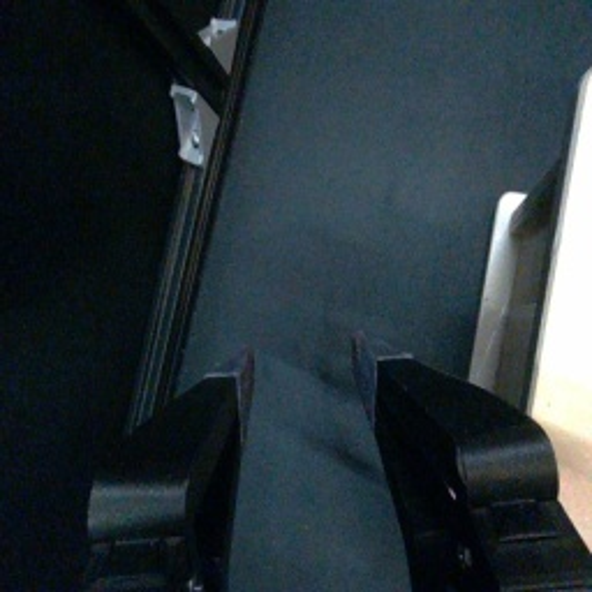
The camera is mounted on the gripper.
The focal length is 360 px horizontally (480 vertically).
Which is closer to the camera if you compare the spot at pixel (156, 426) and the spot at pixel (435, 181)? the spot at pixel (156, 426)
The spot at pixel (477, 546): less than 10 cm from camera? yes
The spot at pixel (156, 505) is how far from the camera? (Unit: cm) around 6.9 cm
What's the distance from my viewpoint to the spot at pixel (533, 539)? (Unit: cm) around 6.7 cm
Now determine: the spot at pixel (461, 100) or the spot at pixel (218, 500), which is farther from the camera? the spot at pixel (461, 100)
If you stretched a string from the spot at pixel (218, 500) straight to the spot at pixel (533, 539), how long would it be? (Unit: cm) around 7.9 cm
